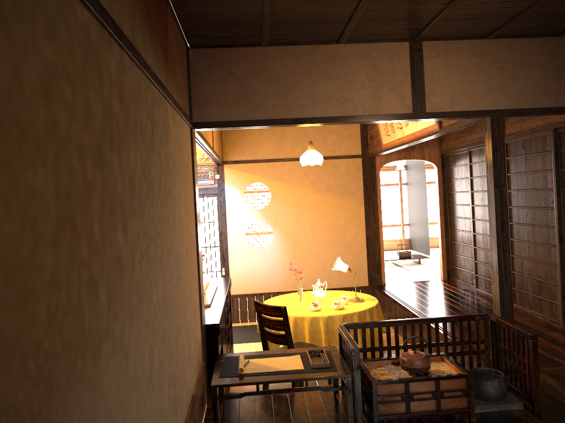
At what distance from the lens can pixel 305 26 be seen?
329cm

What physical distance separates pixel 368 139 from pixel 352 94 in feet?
13.0

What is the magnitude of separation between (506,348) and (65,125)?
134 inches

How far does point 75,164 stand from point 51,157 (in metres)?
0.14

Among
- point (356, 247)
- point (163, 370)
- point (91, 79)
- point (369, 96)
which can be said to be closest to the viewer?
point (91, 79)

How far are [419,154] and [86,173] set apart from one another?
6.99 m

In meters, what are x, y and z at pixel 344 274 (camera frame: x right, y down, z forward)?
(0.96, 1.20, 7.60)

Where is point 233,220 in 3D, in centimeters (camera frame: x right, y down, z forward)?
(-76, 36, 749)

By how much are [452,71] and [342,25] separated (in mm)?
1003

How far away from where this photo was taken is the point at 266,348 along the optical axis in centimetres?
457

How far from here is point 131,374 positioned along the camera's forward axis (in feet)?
5.12

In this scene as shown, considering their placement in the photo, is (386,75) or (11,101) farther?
(386,75)

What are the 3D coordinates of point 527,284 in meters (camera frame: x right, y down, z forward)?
(2.75, 0.98, 5.48)

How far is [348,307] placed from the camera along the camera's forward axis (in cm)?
518

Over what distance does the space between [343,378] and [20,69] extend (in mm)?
2687

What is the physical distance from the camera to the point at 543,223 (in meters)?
5.12

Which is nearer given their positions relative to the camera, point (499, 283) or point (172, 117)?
point (172, 117)

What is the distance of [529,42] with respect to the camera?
12.4 feet

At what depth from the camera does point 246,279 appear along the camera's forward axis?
7.50m

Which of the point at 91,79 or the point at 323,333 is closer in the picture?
the point at 91,79

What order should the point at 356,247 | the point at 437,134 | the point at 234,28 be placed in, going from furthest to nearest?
the point at 356,247 > the point at 437,134 > the point at 234,28

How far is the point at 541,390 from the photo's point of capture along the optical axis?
137 inches

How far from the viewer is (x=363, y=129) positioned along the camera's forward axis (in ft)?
25.0
